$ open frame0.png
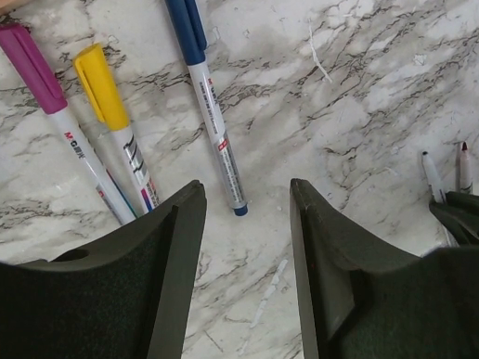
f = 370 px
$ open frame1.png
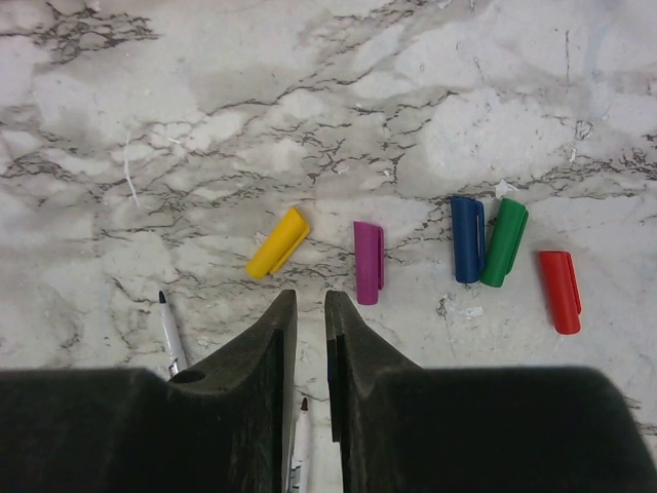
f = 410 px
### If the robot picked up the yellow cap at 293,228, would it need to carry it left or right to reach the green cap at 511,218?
right

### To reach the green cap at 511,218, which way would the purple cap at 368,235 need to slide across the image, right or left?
right

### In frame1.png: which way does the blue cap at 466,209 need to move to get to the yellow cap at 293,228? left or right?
left

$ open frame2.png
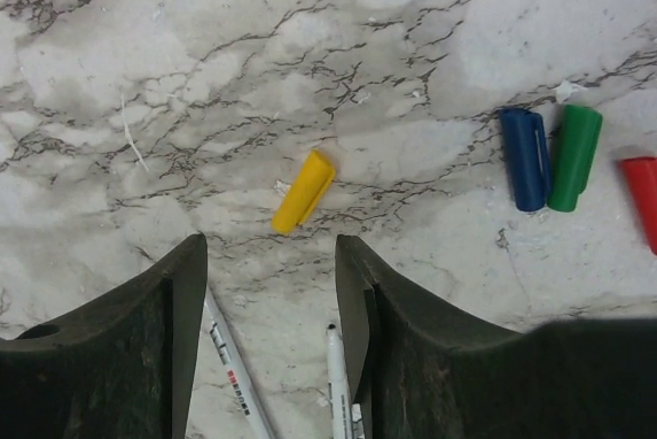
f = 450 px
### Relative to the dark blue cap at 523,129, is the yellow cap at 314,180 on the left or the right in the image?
left

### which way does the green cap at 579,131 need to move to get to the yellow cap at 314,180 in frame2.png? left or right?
left

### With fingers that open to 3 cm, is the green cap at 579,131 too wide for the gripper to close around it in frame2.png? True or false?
false

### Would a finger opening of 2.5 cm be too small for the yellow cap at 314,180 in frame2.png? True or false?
false

